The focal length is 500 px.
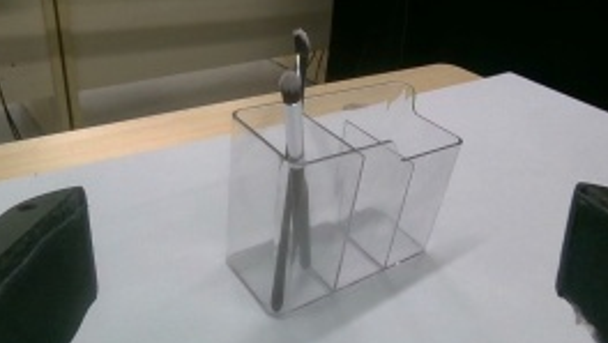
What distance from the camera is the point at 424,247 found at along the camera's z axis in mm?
340

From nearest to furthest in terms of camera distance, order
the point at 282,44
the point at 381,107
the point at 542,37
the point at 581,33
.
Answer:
the point at 381,107 < the point at 581,33 < the point at 542,37 < the point at 282,44

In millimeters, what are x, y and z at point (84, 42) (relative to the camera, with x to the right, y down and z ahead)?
(-625, -366, 1383)

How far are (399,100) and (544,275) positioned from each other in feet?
0.50

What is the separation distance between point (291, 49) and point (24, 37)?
3.109 feet

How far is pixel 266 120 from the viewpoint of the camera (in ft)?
0.90

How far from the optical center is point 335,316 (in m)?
0.28

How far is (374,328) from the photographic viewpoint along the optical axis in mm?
280

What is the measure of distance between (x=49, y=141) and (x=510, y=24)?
1.12 meters

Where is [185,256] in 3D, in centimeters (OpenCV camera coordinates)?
(-7.4, 5.3, 30.8)

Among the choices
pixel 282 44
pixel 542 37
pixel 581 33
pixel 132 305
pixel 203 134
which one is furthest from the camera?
pixel 282 44

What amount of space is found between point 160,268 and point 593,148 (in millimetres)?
442

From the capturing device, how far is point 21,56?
1.28 metres

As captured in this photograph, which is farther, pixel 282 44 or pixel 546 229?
pixel 282 44

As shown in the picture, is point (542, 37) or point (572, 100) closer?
point (572, 100)

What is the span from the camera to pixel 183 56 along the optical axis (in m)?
1.61

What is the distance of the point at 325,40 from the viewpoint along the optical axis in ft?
6.55

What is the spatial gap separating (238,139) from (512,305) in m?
0.20

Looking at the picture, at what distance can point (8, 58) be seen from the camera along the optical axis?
4.132ft

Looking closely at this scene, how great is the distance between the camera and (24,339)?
0.212ft

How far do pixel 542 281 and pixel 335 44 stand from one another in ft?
4.06

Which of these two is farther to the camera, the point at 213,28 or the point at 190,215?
the point at 213,28

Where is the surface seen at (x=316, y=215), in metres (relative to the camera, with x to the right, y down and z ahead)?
(0.006, 0.022, 0.248)
